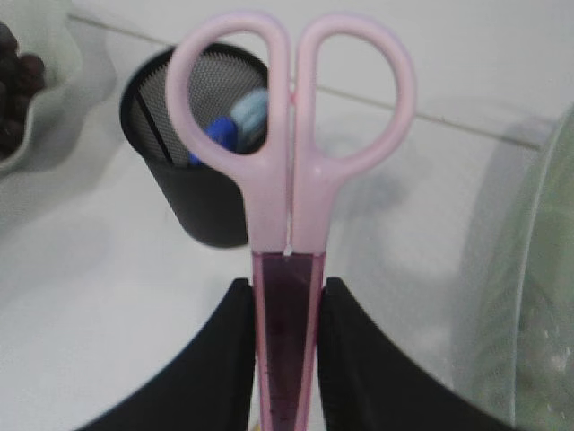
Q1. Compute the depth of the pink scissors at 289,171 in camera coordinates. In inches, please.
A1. From the viewpoint of this photo, the pink scissors at 289,171 is 4.1 inches away.

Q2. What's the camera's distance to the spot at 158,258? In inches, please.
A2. The spot at 158,258 lies at roughly 11.8 inches from the camera.

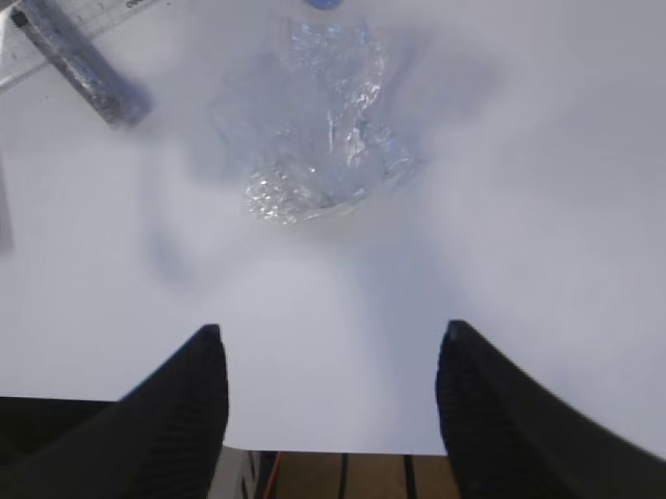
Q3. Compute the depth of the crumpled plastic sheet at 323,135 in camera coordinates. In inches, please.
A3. From the viewpoint of this photo, the crumpled plastic sheet at 323,135 is 8.2 inches away.

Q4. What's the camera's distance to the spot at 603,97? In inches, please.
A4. The spot at 603,97 lies at roughly 9.8 inches from the camera.

